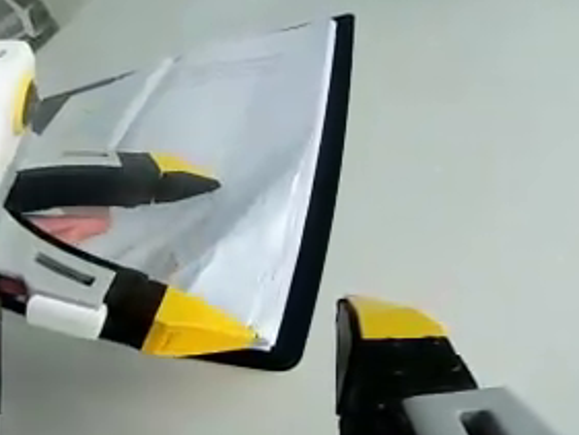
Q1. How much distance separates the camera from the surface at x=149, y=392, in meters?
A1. I'd estimate 0.209 m.

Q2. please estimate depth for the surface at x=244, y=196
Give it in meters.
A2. Estimated at 0.263 m.

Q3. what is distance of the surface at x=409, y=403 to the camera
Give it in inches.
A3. The camera is 3.8 in from the surface at x=409, y=403.

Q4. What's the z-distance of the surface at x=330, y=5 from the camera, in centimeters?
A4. Its depth is about 40.9 cm.

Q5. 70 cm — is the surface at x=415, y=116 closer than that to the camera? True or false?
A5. True.

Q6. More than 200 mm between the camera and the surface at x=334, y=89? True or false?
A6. True.

